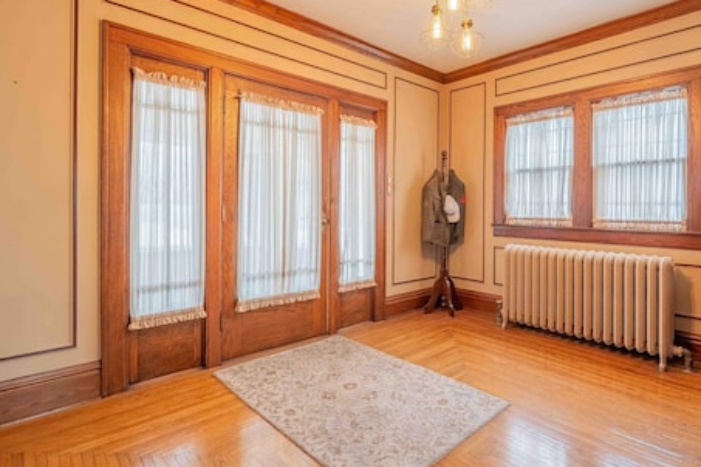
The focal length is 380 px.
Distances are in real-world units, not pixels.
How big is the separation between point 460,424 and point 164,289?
2138 millimetres

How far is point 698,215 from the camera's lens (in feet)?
8.64

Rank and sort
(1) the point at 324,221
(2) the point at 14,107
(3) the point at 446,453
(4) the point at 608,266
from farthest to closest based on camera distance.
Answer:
(1) the point at 324,221, (4) the point at 608,266, (2) the point at 14,107, (3) the point at 446,453

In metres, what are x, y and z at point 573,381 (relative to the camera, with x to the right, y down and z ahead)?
(1.56, 1.02, 2.54)

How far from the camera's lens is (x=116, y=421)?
7.89 feet

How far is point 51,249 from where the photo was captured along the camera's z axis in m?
2.53

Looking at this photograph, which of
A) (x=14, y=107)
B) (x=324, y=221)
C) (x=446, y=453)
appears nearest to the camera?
(x=446, y=453)

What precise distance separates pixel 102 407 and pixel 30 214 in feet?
3.94

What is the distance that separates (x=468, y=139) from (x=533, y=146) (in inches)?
32.2

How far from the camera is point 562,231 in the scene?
3.49 meters

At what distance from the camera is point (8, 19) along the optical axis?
234 centimetres

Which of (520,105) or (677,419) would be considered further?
(520,105)

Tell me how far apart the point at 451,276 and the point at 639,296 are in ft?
7.05

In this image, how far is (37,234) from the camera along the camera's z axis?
249 cm

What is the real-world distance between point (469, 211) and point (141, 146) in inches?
129

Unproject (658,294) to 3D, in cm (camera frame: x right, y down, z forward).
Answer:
(238, 47, 268)

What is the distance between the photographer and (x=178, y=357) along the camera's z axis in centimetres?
303

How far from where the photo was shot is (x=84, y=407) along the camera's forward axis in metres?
2.59

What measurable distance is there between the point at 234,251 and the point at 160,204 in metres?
0.63

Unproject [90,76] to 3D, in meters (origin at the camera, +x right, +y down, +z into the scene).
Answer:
(-1.57, -0.98, 2.57)

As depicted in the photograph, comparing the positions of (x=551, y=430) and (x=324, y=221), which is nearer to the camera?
(x=551, y=430)

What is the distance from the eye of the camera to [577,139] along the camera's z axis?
3333 millimetres

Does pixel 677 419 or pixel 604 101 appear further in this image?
pixel 604 101
